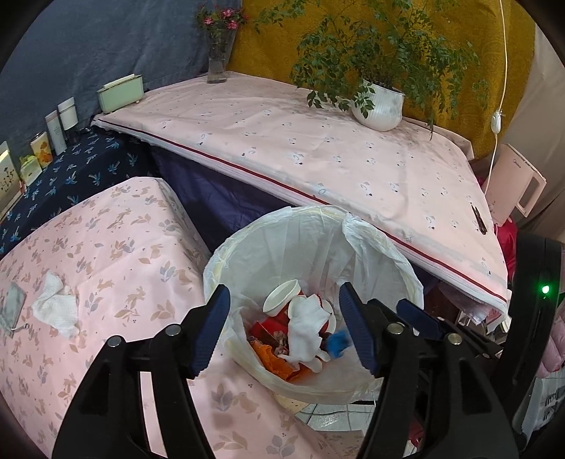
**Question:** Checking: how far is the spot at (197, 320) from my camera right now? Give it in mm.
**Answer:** 82 mm

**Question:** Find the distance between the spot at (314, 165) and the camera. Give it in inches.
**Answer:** 14 in

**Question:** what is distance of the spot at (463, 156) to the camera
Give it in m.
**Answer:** 0.56 m

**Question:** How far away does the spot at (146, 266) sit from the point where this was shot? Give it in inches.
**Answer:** 9 in

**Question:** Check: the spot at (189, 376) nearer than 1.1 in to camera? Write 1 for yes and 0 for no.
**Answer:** 0

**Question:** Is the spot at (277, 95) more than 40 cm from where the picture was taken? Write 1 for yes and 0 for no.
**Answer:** 1

